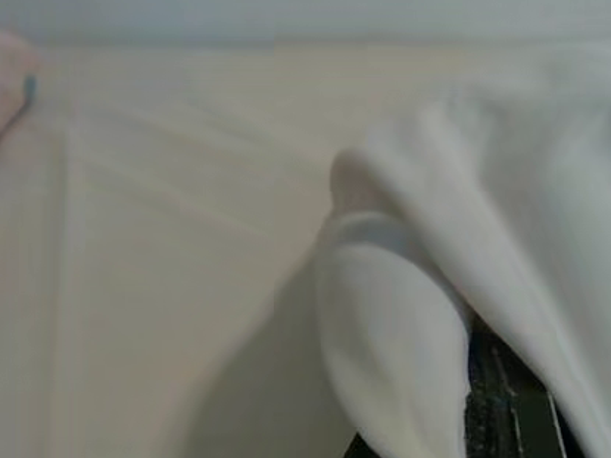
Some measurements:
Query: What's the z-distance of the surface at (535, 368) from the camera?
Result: 6.8 cm
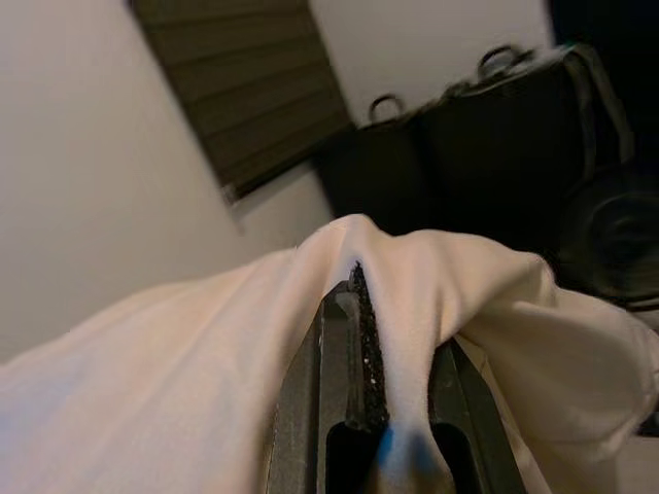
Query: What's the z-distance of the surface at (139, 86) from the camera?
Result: 86.3 cm
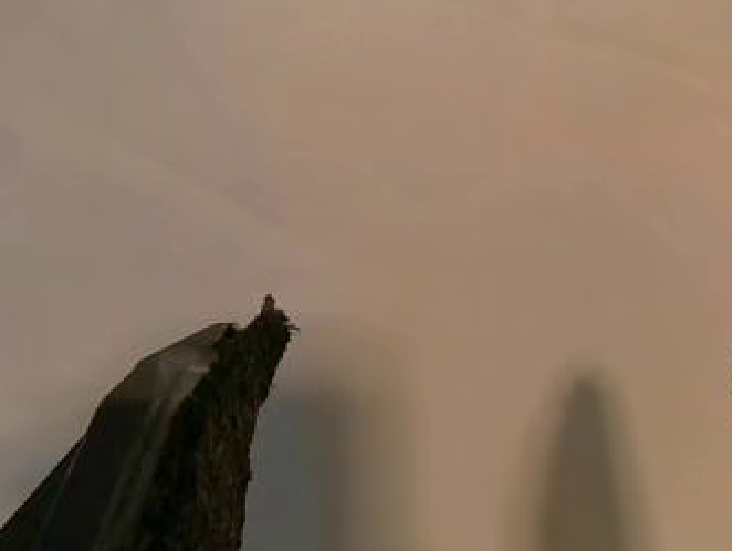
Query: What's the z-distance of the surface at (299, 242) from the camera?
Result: 18.5 cm
